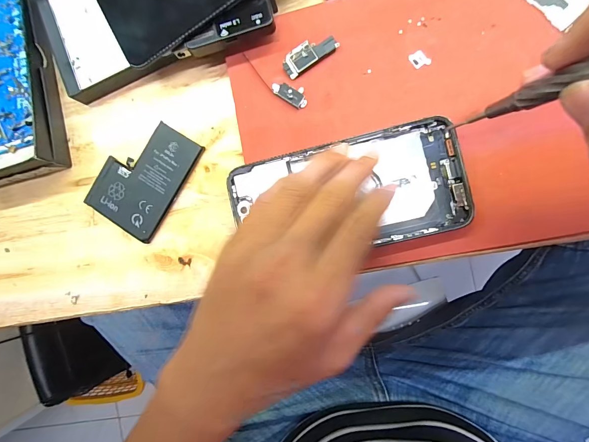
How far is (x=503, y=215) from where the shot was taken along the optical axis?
204 mm

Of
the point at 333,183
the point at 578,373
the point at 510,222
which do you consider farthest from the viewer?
the point at 578,373

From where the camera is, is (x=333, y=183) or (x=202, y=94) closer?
(x=333, y=183)

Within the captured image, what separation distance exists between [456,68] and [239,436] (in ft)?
1.476

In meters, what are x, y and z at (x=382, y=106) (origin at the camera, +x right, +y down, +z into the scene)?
(0.063, -0.082, 0.218)

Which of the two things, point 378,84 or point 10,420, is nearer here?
point 378,84

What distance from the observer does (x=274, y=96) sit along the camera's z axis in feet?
0.744

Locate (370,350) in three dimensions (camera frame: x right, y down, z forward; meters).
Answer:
(0.104, 0.177, 0.415)

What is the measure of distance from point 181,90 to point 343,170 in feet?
0.523

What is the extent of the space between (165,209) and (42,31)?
0.165 metres

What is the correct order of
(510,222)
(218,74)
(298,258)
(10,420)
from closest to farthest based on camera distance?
(298,258) < (510,222) < (218,74) < (10,420)

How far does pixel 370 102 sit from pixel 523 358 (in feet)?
1.092

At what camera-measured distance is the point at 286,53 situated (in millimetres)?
223

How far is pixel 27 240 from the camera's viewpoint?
0.264 metres

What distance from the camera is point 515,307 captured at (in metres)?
0.357

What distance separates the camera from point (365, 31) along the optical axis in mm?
217

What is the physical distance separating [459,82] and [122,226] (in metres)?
0.272

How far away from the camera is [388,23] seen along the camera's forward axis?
0.216m

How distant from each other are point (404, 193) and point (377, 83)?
0.263ft

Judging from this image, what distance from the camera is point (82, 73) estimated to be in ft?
0.826

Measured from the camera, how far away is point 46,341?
28.85 inches

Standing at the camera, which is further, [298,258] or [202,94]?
[202,94]

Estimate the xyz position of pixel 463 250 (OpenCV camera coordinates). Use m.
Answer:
(0.117, 0.021, 0.211)
